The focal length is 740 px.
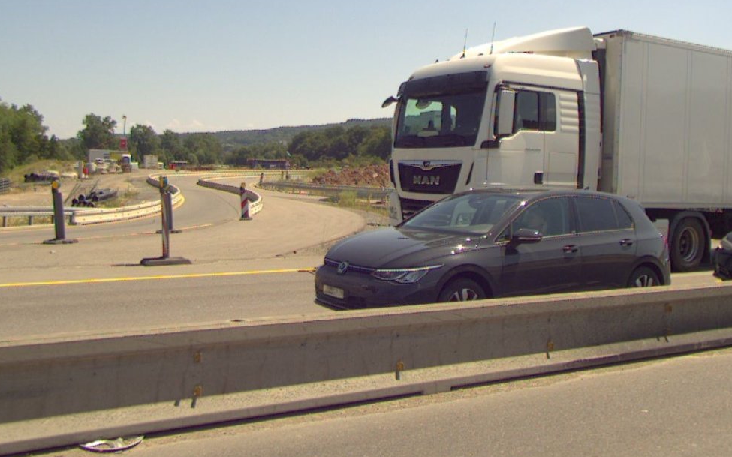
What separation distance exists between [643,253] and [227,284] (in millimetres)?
5189

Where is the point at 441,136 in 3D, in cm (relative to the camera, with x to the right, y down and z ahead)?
(118, -141, 1178)

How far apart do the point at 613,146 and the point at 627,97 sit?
0.83 meters

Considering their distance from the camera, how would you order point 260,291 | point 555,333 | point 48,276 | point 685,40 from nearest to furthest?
point 555,333 → point 260,291 → point 48,276 → point 685,40

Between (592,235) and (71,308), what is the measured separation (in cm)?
569

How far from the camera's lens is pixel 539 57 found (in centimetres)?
1164

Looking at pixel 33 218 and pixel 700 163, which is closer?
pixel 700 163

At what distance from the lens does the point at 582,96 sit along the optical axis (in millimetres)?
12021

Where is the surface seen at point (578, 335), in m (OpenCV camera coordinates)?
(1.75, 0.85, 6.31)

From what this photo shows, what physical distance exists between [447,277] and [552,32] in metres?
6.68

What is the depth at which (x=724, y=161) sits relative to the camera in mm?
14168

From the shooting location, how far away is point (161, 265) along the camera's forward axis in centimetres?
1177

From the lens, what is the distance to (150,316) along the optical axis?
7.64m

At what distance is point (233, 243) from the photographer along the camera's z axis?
52.5 feet

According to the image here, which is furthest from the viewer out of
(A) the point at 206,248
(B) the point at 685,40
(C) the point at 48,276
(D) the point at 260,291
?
(A) the point at 206,248

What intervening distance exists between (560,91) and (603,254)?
4.56 m

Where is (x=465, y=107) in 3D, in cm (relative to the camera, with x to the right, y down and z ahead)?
(177, -211, 1334)

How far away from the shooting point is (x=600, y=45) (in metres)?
12.5

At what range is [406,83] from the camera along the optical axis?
512 inches

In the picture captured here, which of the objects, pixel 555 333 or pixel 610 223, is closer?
pixel 555 333

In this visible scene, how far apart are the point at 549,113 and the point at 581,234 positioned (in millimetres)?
4131

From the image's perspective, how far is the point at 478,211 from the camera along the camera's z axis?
903 centimetres

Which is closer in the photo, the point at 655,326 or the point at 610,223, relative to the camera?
the point at 655,326
